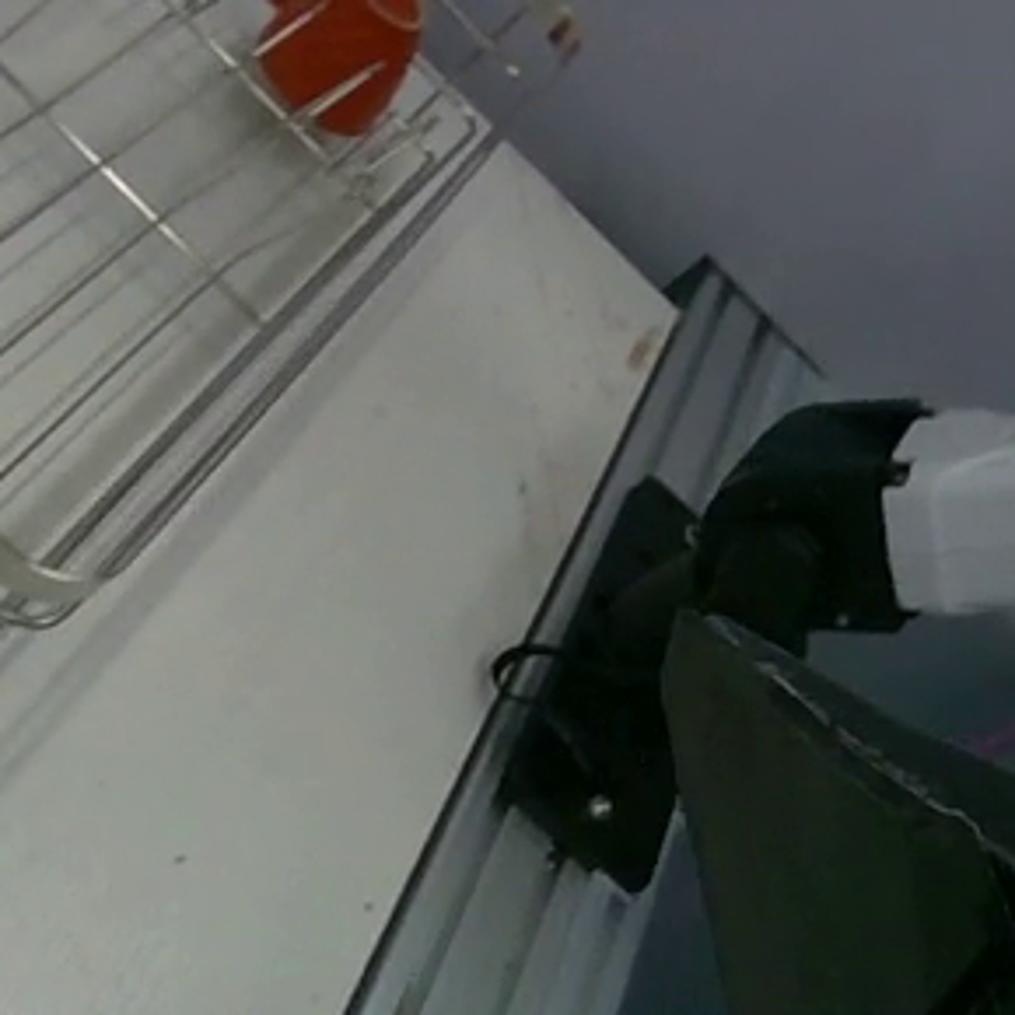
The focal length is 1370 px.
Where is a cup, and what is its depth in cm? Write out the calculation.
Position in the image: (337, 40)
Opposite edges: (260, 42), (418, 50)
Size in the image = √((418 - 260)² + (50 - 42)²) = 158 px
Actual size ≈ 6.8 cm
Distance = focal length · actual size / size in the image = 1370 · 6.8 / 158 = 59.0 cm
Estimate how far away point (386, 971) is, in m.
0.453
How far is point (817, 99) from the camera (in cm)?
70.5
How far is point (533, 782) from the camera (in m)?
0.517
